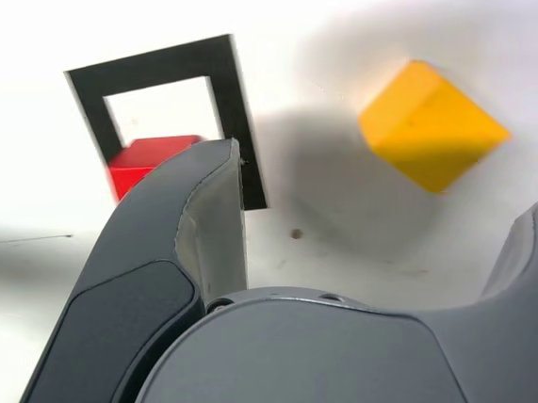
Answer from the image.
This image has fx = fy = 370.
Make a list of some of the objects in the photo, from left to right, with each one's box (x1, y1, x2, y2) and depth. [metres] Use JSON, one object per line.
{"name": "black square frame", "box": [66, 35, 267, 210], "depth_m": 0.192}
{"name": "red cube", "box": [108, 136, 202, 201], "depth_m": 0.193}
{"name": "yellow cube", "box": [359, 61, 510, 192], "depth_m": 0.154}

